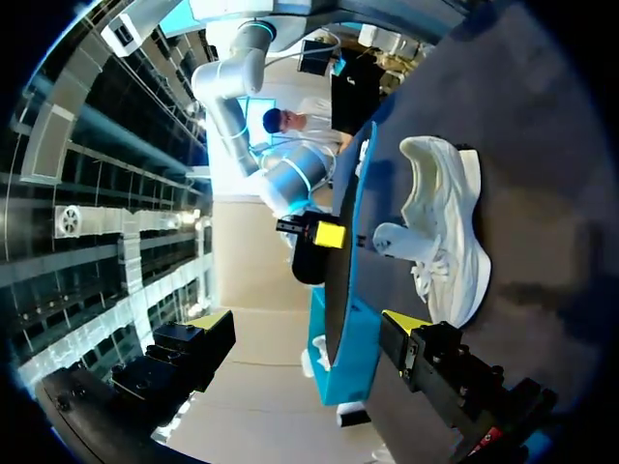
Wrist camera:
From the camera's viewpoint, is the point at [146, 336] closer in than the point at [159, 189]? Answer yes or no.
yes

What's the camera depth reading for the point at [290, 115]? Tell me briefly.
The point at [290, 115] lies at roughly 130cm from the camera.

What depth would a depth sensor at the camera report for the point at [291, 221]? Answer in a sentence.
The image puts the point at [291, 221] at a depth of 29cm.

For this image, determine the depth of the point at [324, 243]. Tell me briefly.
The depth at the point at [324, 243] is 22cm.

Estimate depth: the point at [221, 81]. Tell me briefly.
The point at [221, 81] appears at a camera distance of 36cm.

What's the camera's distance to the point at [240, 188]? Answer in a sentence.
The distance from the camera to the point at [240, 188] is 207cm.

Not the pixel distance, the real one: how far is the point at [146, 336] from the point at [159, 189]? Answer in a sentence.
The point at [159, 189] lies at a distance from the point at [146, 336] of about 405cm.

